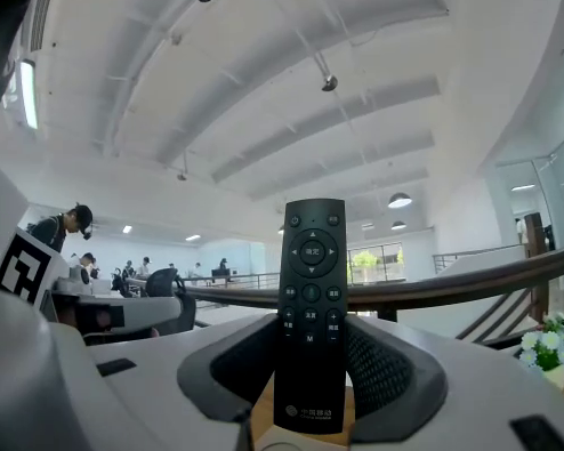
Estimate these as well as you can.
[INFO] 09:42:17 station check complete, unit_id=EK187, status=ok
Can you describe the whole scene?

A gripper with two dark, textured fingers holds up an item above a pale tabletop. Behind it is a bright, open indoor space with a white ceiling, hanging lamps and a railing. Several people are working in the background on the left, and there are some flowers at the right edge.

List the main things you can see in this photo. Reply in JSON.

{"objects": ["remote control", "gripper fingers", "white table", "railing", "people", "office chair", "flowers", "ceiling lights", "black and white marker", "windows"]}

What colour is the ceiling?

The ceiling is white.

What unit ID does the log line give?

EK187

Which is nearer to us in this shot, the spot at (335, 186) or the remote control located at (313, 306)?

The remote control located at (313, 306).

